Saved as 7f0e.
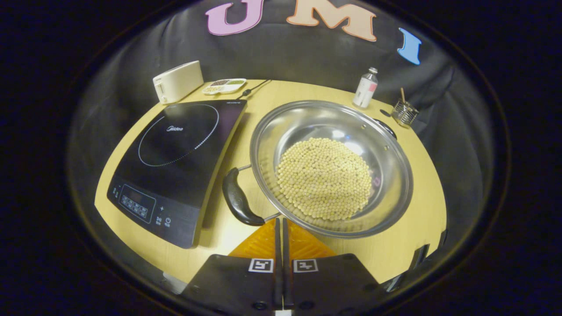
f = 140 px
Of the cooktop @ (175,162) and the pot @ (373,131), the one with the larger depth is the pot.
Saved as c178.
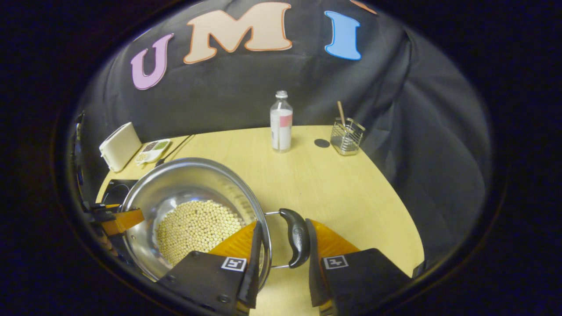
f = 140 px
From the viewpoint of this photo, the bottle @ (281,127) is 15 in away.
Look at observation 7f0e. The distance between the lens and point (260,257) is 3 in.
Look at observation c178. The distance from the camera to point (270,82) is 17 in.
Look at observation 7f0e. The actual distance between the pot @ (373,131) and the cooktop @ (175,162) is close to 15 in.
